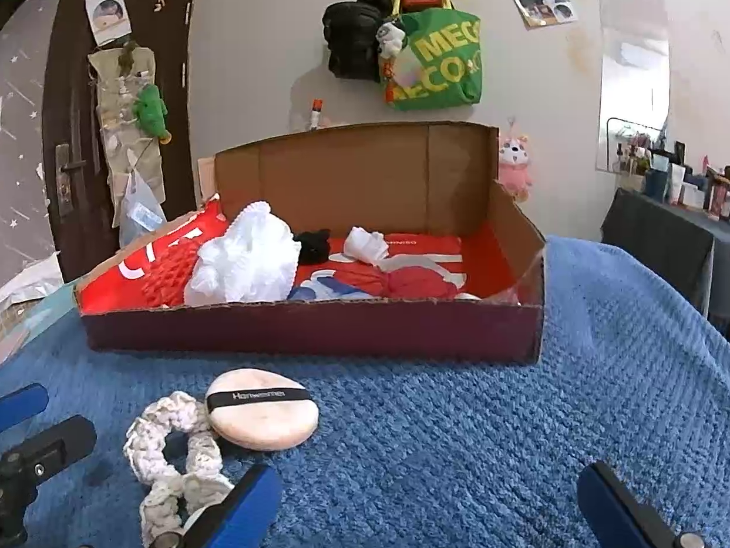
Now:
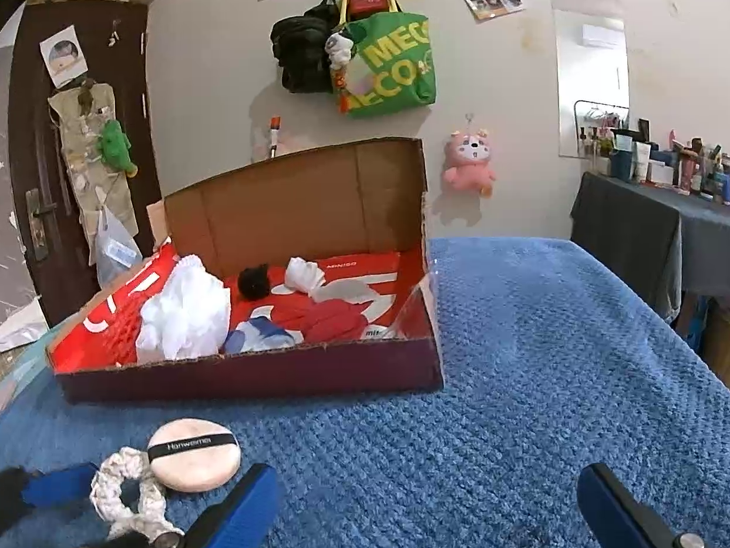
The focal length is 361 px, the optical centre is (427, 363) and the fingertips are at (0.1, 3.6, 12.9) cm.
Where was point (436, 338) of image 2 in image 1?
[544, 309]
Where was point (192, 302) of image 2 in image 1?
[262, 248]
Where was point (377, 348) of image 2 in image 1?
[488, 311]
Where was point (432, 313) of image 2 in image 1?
[545, 283]
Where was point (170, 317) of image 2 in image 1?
[235, 261]
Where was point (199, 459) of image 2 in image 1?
[272, 413]
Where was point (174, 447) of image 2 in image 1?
[240, 396]
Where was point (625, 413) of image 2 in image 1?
[699, 402]
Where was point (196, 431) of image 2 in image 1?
[266, 383]
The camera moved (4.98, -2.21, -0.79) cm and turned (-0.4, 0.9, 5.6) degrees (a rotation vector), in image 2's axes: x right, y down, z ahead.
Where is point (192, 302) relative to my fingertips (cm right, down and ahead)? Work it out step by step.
In image 1: (262, 248)
Lens distortion: too large to triangulate
Depth: about 21.3 cm
Right of the camera: about -16.5 cm
Down from the camera: about -4.3 cm
Offset = (right, down, depth) - fingertips = (-16.5, -4.3, 21.3) - (0.1, 3.6, 12.9) = (-16.6, -7.9, 8.4) cm
Between the fingers? no
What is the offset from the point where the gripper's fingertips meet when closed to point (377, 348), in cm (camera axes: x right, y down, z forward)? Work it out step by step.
In image 1: (488, 311)
Lens distortion: small
Without the rotation = (488, 311) rotated by (0.4, -0.9, -5.6) degrees = (477, 303)
Shift in x = 477 - 377 = 100 px
Pixels from centre = 477 - 427 = 50 px
Depth = (focal length * move right - pixels from centre * move ahead) / shift = (361 * 4.98 - 50 * (-0.79)) / 100 = (1797.78 - (-39.5)) / 100 = 1837.28 / 100 = 18.4 cm
Right of the camera = (x - centre x) * depth / focal length = (377 - 427) * 18.4 / 361 = -2.5 cm
Down from the camera = (y - centre y) * depth / focal length = (348 - 363) * 18.4 / 361 = -0.8 cm
Offset = (right, down, depth) - fingertips = (-2.5, -0.8, 18.4) - (0.1, 3.6, 12.9) = (-2.6, -4.4, 5.5) cm
Between the fingers? no
